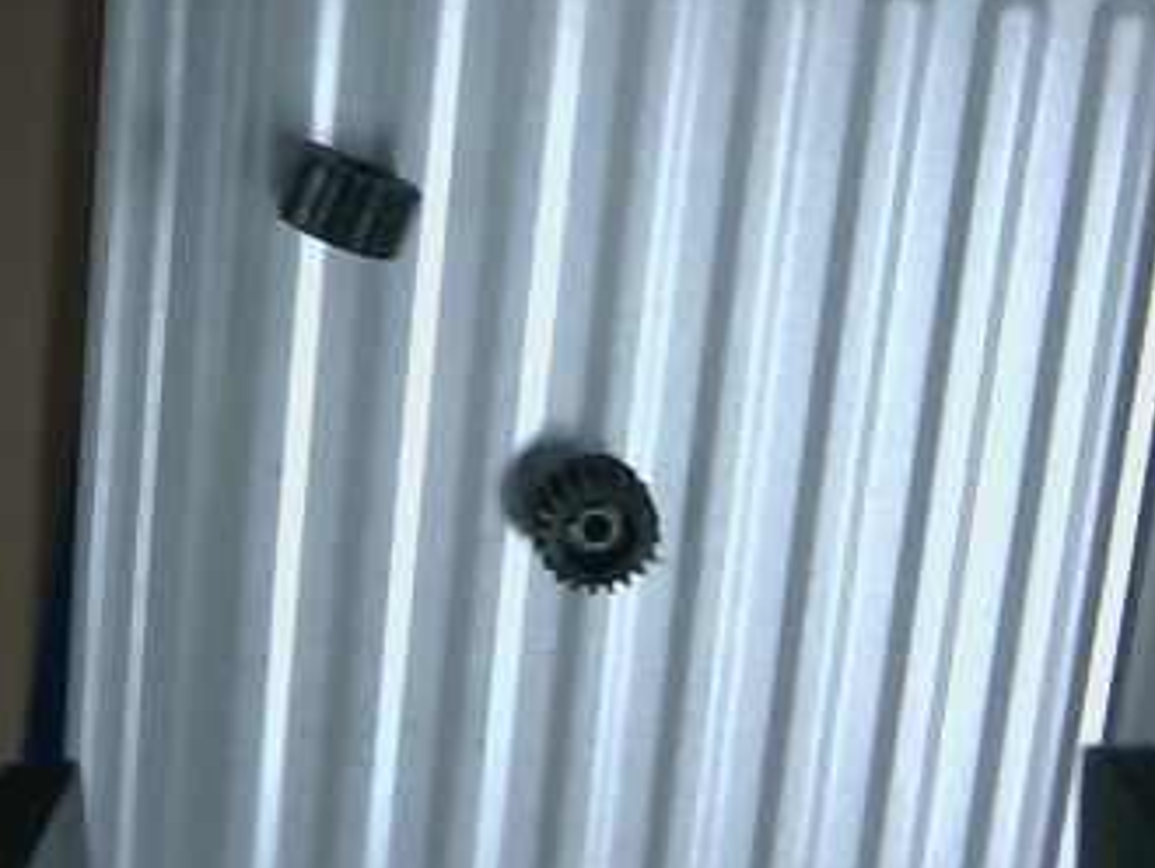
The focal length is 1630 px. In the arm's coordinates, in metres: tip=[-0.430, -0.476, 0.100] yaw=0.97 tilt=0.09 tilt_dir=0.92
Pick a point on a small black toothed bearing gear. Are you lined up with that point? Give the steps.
Small black toothed bearing gear: at (596, 523)
Where the gripper would land: (468, 486)
Gap right in the picture ≈ 0.021 m
Gap up in the picture ≈ -0.007 m
Picture right, in the arm's axes = (cos(yaw), sin(yaw)) = (cos(0.97), sin(0.97)) = (0.565, 0.825)
Picture up, in the arm's axes = (-sin(yaw), cos(yaw)) = (-0.825, 0.565)
Move = gap right · picture right + gap up · picture up = 0.021 · (0.565, 0.825) + (-0.007) · (-0.825, 0.565) = (0.018, 0.013) m
New position = tip + move = (-0.430, -0.476) + (0.018, 0.013) = (-0.412, -0.463) m
Distance to move = √(0.018² + 0.013²) = 0.022 m
Lined up (within 0.02 m)? 0.022 ≥ 0.02, so no
